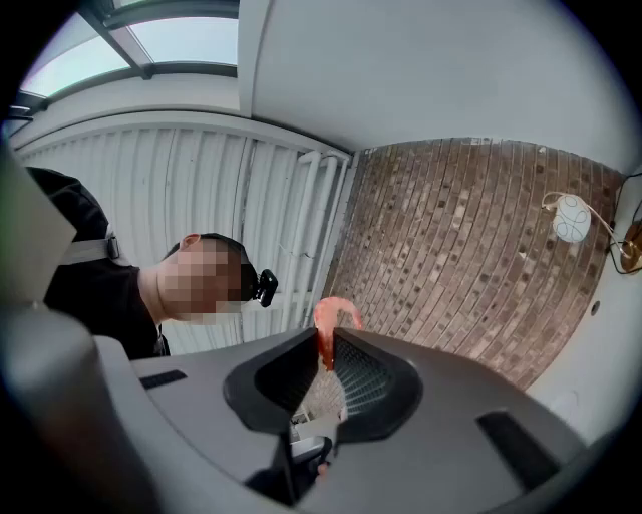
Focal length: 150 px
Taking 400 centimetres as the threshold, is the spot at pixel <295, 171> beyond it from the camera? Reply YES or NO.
NO

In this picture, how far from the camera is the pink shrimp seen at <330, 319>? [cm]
about 11 centimetres

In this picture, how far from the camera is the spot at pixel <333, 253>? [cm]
about 166 centimetres

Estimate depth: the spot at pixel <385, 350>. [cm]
about 7 centimetres

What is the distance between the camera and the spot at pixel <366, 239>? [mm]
about 1221 millimetres

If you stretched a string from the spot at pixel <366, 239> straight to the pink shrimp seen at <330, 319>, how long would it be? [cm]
about 118 centimetres

